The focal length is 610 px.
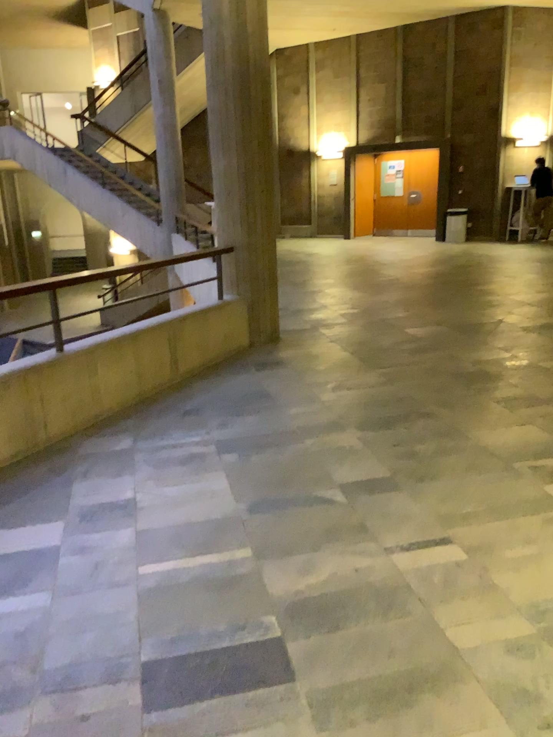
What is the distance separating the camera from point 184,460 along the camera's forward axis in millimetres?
3307

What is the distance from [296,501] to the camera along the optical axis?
2.84 m

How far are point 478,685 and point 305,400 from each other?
8.12ft

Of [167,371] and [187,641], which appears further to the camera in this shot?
[167,371]

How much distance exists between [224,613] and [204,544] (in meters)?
0.44

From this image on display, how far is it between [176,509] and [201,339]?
2.31m

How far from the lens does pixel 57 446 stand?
3557 millimetres

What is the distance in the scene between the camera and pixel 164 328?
4504 millimetres

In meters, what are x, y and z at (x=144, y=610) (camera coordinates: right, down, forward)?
(-0.46, 0.87, 2.13)

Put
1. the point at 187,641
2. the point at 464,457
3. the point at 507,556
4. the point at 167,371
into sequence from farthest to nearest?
the point at 167,371
the point at 464,457
the point at 507,556
the point at 187,641

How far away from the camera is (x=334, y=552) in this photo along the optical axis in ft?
7.95

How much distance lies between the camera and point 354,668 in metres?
1.85

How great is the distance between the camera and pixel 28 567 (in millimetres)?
2410

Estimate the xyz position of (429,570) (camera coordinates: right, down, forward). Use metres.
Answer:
(0.57, 0.78, 2.29)

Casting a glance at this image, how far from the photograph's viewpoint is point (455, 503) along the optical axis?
2.75 meters

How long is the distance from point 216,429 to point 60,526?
122cm

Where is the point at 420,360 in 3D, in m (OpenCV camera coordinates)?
(1.16, 0.00, 4.88)

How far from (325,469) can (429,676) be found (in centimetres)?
140

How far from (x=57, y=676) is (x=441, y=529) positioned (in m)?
1.54

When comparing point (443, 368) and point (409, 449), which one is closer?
point (409, 449)

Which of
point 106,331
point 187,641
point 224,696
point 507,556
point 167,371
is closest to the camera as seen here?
point 224,696

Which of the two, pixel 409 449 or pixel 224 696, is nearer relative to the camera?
pixel 224 696

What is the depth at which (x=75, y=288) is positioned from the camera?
375cm
